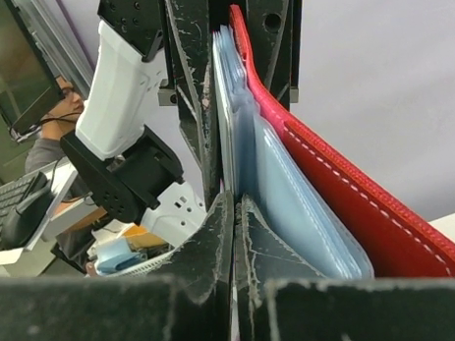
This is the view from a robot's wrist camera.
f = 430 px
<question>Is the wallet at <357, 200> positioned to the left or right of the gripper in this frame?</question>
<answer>right</answer>
